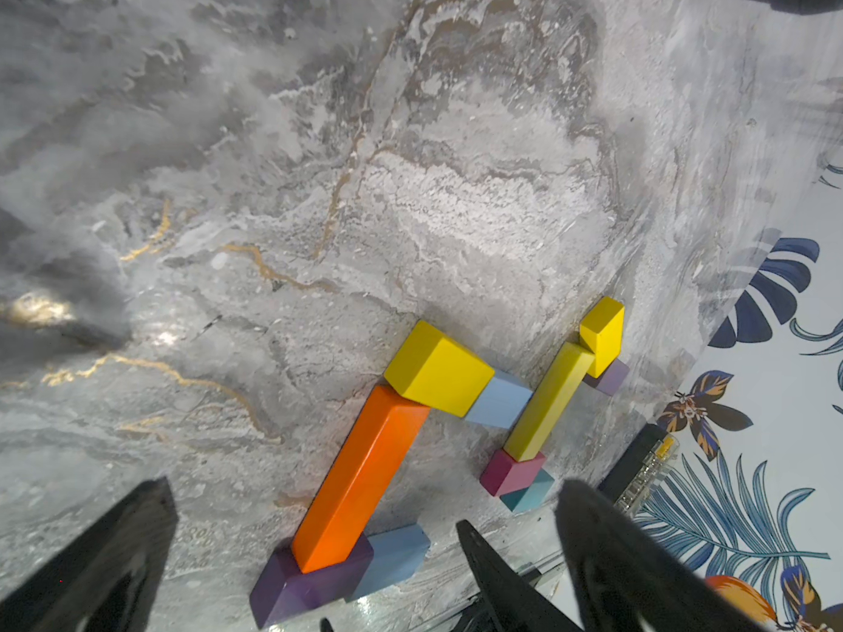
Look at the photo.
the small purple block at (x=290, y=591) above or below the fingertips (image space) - below
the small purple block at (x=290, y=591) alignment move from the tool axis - left 1.4 in / down 4.8 in
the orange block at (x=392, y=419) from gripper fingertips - 3.3 in
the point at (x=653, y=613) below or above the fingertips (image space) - below
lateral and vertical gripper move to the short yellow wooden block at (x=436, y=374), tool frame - right 1.2 in / down 1.2 in
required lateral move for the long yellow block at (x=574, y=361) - right
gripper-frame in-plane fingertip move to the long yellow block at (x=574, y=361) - right 5.8 in / down 3.6 in
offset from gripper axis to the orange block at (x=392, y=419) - right 0.5 in / down 1.8 in
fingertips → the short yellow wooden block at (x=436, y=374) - 3.6 in
